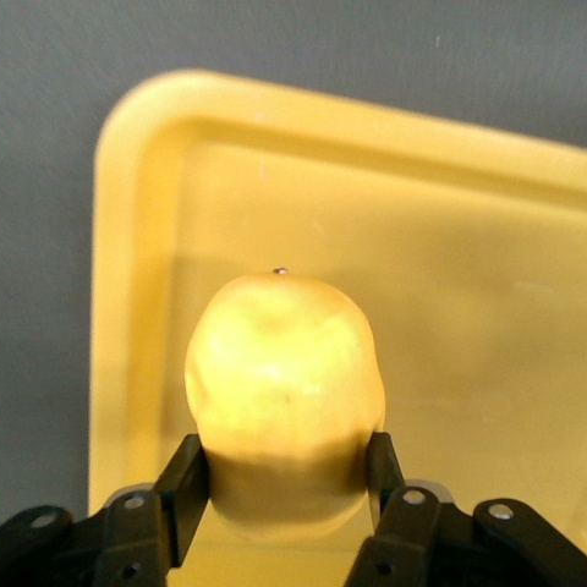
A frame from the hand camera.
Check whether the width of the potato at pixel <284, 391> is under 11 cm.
Yes

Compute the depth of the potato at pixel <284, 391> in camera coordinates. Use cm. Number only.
12.4

